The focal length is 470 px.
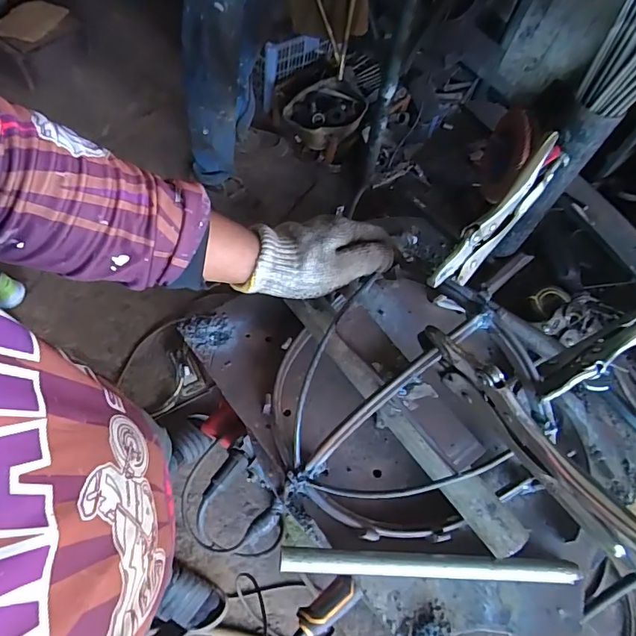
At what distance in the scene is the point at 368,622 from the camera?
1078 mm

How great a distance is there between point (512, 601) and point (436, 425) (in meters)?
0.17

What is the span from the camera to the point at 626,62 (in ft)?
1.30

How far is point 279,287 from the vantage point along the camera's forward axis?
397 millimetres

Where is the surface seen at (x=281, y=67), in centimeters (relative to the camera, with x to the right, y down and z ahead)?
(-13.5, -93.5, 175.3)

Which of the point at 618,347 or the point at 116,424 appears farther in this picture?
the point at 618,347

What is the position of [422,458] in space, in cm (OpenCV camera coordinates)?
(9.0, 12.0, 40.1)

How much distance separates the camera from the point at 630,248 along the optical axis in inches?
21.90

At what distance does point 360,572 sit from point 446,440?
0.13m

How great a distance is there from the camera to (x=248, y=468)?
86.6cm

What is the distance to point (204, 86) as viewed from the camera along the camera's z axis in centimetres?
121.3

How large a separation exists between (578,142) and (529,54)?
6.270 ft

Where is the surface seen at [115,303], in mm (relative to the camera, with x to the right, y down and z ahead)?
(-610, -44, 1413)

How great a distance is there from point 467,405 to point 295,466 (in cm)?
14.7

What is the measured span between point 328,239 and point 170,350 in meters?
0.99

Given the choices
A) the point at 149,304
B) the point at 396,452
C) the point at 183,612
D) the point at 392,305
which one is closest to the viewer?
the point at 396,452

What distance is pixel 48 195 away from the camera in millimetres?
290

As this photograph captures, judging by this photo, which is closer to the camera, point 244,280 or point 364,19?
point 244,280

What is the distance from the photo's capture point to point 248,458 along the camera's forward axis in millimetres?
866

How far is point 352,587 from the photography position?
611 millimetres

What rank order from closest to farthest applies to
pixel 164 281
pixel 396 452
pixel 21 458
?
pixel 21 458 → pixel 164 281 → pixel 396 452

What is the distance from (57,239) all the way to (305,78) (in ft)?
5.51

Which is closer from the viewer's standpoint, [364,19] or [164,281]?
[164,281]
